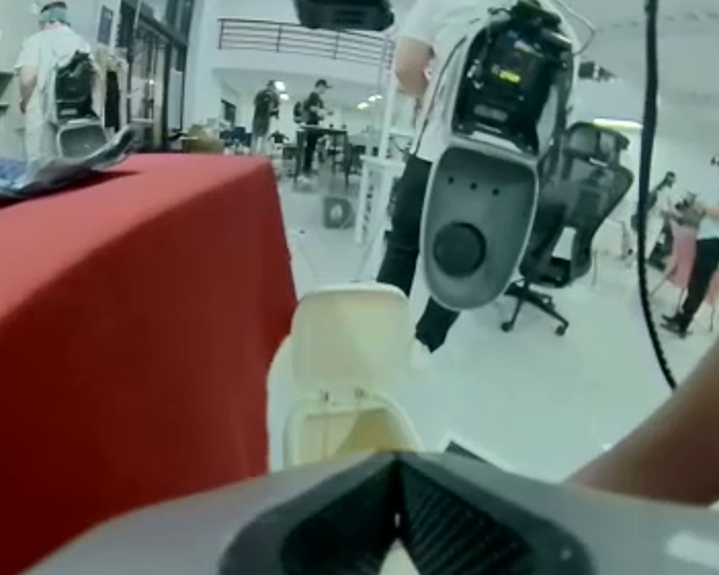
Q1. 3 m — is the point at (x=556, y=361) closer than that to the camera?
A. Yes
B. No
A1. A.

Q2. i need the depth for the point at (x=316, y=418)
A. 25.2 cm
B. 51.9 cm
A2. B.

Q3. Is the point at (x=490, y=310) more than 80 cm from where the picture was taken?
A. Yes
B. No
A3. A.

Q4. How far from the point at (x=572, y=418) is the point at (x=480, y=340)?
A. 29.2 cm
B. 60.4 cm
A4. B.

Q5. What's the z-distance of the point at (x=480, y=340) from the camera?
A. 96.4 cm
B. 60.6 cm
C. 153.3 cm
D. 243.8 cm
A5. C.

